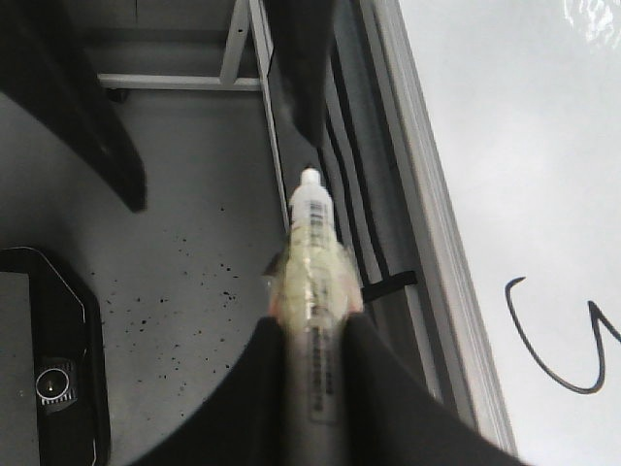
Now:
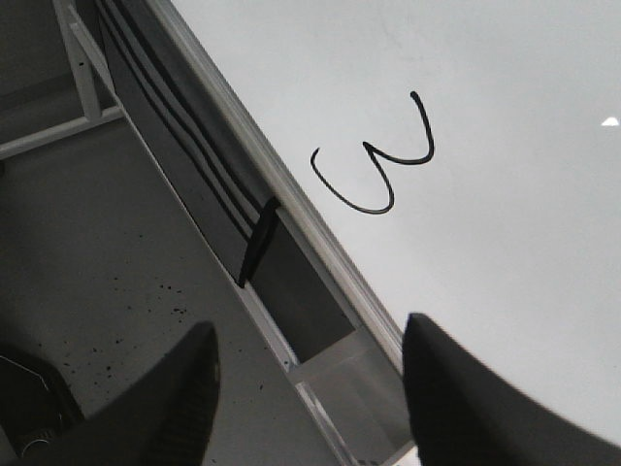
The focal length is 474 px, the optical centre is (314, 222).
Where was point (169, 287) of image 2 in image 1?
[228, 269]
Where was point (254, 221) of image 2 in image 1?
[371, 281]
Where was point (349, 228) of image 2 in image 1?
[523, 385]
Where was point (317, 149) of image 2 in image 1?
[522, 277]
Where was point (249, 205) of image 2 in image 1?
[375, 263]
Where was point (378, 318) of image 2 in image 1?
out of view
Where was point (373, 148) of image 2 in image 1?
[600, 314]
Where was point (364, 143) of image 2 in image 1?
[590, 302]
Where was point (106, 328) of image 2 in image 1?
[156, 283]
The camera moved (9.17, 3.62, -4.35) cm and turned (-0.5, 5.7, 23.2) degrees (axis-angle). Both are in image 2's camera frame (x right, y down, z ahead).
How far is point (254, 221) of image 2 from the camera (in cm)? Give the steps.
Match in image 1: (371, 281)
Lens distortion: small
With the camera's turn undone = (371, 281) rotated by (0.5, -5.7, -23.2) degrees = (342, 259)
Disparity in x = 342 − 254 = 88 px
Pixels from centre = 342 − 314 = 28 px
Depth = (focal length × move right − pixels from centre × move ahead) / disparity = (474 × 9.17 − 28 × (-4.35)) / 88 = (4346.58 − (-121.8)) / 88 = 4468.38 / 88 = 50.8 cm
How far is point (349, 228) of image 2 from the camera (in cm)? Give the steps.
Match in image 1: (523, 385)
Lens distortion: small
With the camera's turn undone = (523, 385) rotated by (0.5, -5.7, -23.2) degrees = (513, 292)
Disparity in x = 513 − 349 = 164 px
Pixels from centre = 513 − 314 = 199 px
Depth = (focal length × move right − pixels from centre × move ahead) / disparity = (474 × 9.17 − 199 × (-4.35)) / 164 = (4346.58 − (-865.65)) / 164 = 5212.23 / 164 = 31.8 cm
